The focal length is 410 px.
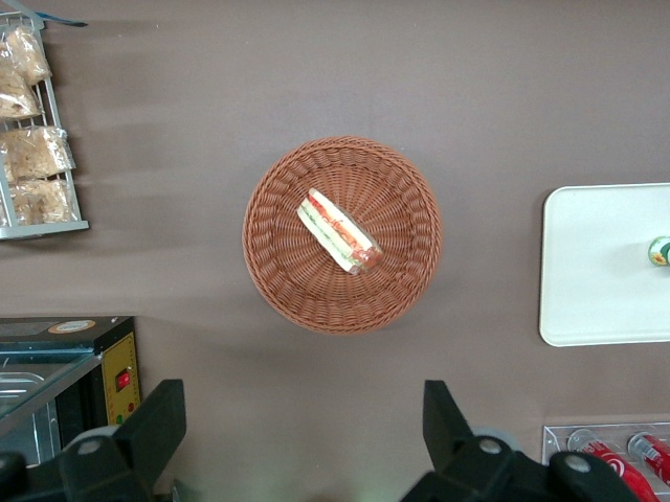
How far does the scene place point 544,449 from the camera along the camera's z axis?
712 mm

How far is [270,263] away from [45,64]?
15.83 inches

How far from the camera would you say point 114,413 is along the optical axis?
599 mm

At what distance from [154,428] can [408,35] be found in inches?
24.15

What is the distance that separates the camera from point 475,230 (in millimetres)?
627

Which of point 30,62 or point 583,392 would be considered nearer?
point 30,62

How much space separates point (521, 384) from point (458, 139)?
1.351 feet

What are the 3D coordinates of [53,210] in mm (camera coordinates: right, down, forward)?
(-398, -64, 566)

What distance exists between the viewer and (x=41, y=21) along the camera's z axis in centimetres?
55.4

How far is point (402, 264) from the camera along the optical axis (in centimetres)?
60.7

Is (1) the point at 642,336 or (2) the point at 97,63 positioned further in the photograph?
(1) the point at 642,336

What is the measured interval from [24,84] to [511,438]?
36.55 inches

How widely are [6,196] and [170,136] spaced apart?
0.21m

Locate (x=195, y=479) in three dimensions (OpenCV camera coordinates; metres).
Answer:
(-0.240, 0.376, 0.680)

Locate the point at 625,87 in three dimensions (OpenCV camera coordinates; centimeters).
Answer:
(42.5, -25.0, 59.7)

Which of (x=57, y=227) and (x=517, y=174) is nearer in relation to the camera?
(x=57, y=227)

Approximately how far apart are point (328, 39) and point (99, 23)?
321 millimetres

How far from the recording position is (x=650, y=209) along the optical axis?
623mm

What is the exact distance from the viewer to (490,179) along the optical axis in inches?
24.21

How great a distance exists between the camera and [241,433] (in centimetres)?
66.9

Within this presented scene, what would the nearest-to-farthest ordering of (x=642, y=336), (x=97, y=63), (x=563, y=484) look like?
(x=563, y=484)
(x=97, y=63)
(x=642, y=336)

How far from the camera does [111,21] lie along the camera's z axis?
0.57m

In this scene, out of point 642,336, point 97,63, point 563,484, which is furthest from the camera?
point 642,336
